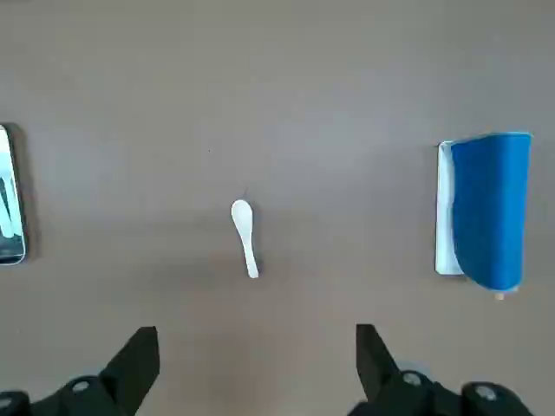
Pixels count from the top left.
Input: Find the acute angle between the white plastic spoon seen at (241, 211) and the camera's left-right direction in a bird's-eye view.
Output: around 86 degrees
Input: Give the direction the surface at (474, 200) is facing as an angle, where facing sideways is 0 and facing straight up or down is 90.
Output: around 3 degrees
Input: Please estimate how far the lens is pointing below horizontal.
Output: around 84 degrees
